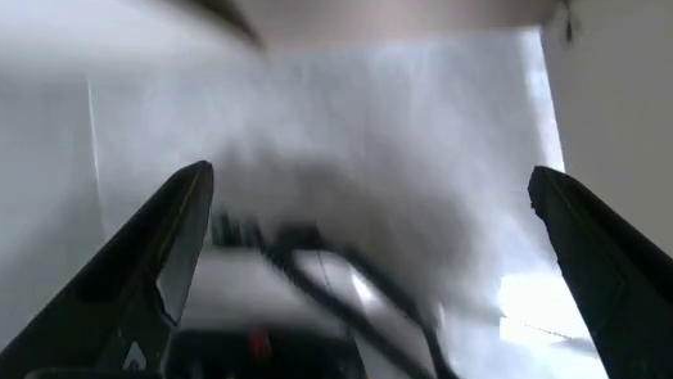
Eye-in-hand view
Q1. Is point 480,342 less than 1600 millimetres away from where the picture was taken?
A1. yes

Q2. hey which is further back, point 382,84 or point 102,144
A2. point 102,144

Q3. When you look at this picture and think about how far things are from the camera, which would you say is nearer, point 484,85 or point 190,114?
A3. point 484,85

